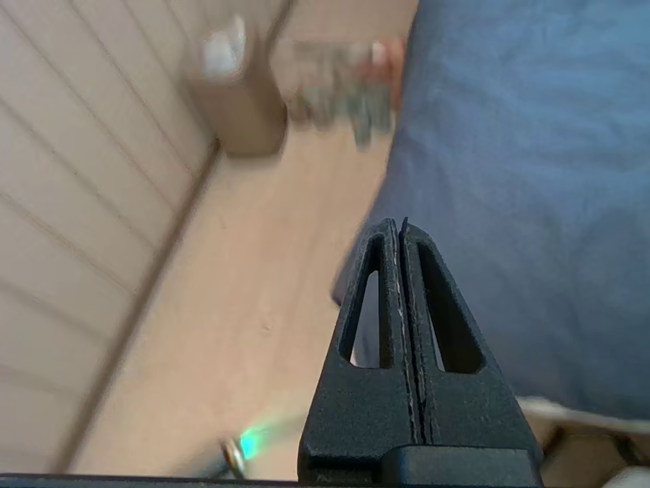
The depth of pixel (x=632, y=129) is 381 millimetres.
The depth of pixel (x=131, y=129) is 1065 millimetres.
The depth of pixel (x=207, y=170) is 1377 millimetres.
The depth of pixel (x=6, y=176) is 818 millimetres.
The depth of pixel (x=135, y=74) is 1053 millimetres.
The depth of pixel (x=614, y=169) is 367 millimetres.
